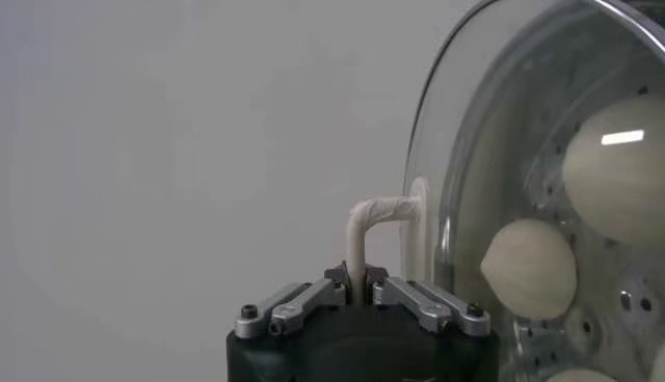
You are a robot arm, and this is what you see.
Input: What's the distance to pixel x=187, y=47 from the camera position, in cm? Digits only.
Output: 44.5
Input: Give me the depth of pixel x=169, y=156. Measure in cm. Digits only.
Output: 45.5
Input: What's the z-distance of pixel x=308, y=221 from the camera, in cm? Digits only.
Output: 47.5
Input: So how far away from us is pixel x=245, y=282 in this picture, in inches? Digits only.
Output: 18.5
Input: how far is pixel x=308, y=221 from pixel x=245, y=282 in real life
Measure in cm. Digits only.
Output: 12.0
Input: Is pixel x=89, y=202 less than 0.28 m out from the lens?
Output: no
